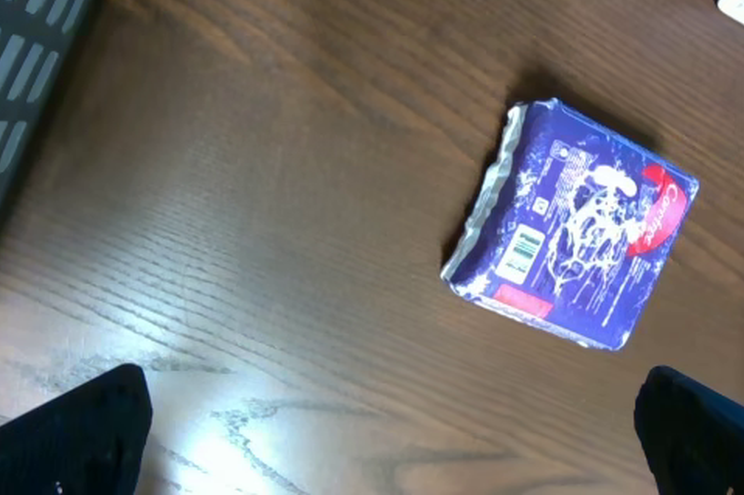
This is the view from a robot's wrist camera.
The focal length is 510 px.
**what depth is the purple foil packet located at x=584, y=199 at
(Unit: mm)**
roughly 300 mm

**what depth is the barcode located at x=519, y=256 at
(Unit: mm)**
roughly 296 mm

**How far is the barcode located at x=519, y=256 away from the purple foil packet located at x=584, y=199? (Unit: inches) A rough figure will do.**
roughly 2 in

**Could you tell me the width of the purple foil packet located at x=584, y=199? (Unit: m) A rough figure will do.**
roughly 0.12 m

